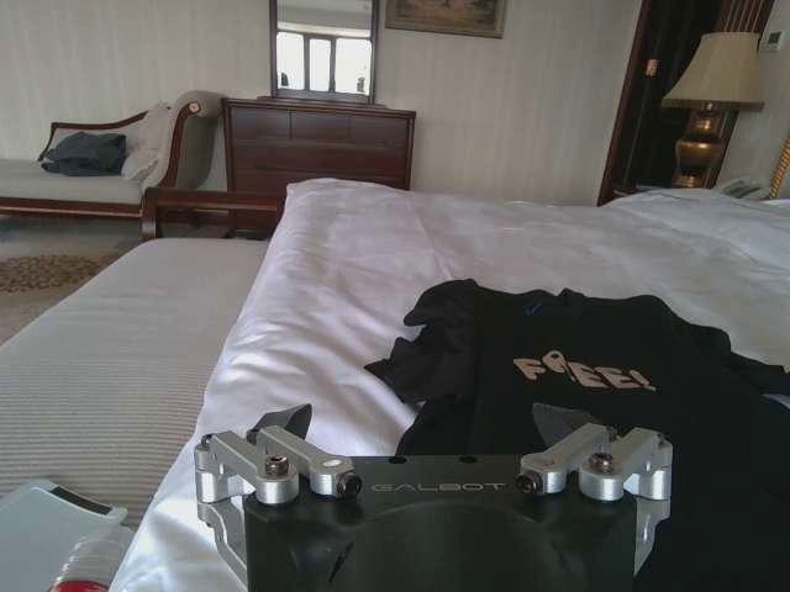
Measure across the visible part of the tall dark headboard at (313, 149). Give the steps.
Real span ≈ 114.8 cm
Edges: (226, 144), (412, 156)
Apparent span = √((412 − 226)² + (156 − 144)²) = 186 px
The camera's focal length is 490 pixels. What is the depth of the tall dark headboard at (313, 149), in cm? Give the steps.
Depth = focal length × real span / apparent span = 490 × 114.8 / 186 = 302.4 cm
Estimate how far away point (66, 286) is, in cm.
227.8
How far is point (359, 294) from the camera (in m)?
0.733
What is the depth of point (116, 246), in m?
2.890
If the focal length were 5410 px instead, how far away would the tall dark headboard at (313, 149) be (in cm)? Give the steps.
Depth = focal length × real span / apparent span = 5410 × 114.8 / 186 = 3339.1 cm
